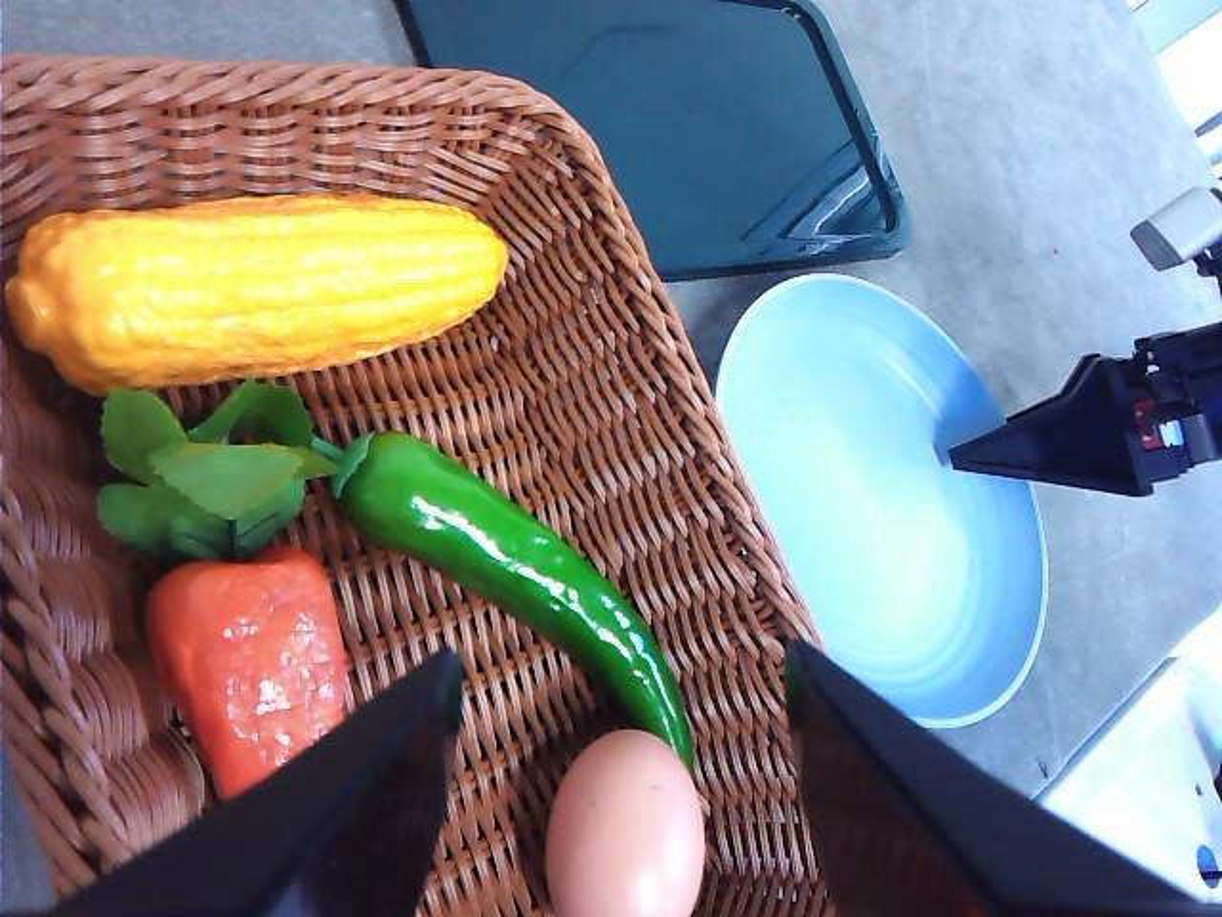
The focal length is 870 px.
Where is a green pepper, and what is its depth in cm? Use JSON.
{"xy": [430, 511], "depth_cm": 23.7}
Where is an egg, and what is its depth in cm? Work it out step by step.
Position in the image: (625, 826)
Edge pixels: (548, 823), (701, 823)
Size in the image = 701 - 548 = 153 px
Actual size ≈ 4.2 cm
Distance = focal length × actual size / size in the image = 870 × 4.2 / 153 = 23.9 cm
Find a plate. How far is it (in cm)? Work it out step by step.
Position in the image: (846, 392)
Edge pixels: (798, 278), (994, 709)
Size in the image = √((994 - 798)² + (709 - 278)²) = 473 px
Actual size ≈ 20.6 cm
Distance = focal length × actual size / size in the image = 870 × 20.6 / 473 = 37.9 cm
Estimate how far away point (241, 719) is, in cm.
19.3
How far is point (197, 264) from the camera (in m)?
0.205
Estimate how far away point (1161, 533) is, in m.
0.551
